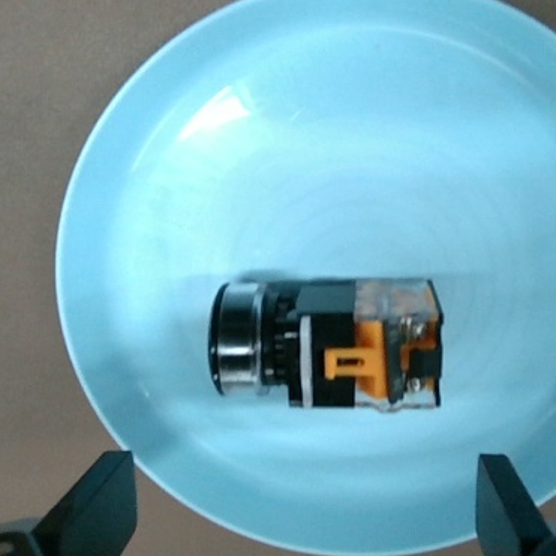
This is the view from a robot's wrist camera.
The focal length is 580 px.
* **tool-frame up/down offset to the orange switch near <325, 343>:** Up by 4 cm.
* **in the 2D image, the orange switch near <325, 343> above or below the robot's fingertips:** Above.
